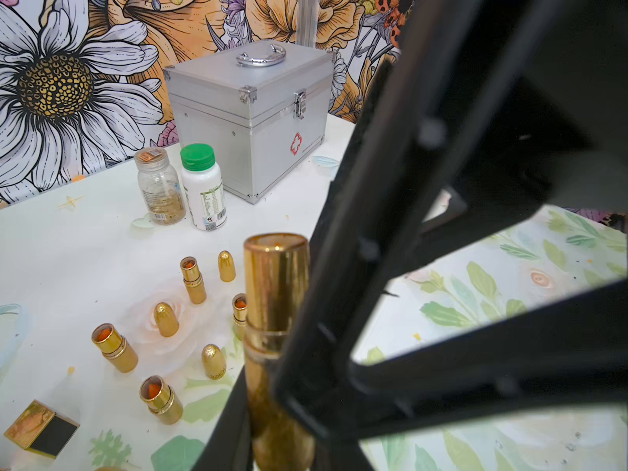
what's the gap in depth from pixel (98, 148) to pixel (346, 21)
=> about 19.2 cm
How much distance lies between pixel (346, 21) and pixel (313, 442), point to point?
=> about 79.0 cm
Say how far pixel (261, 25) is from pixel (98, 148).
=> about 43.4 cm
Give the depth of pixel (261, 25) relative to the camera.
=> about 58.5 cm
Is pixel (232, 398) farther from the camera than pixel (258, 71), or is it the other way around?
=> pixel (258, 71)
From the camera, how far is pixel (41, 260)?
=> about 30.5 cm
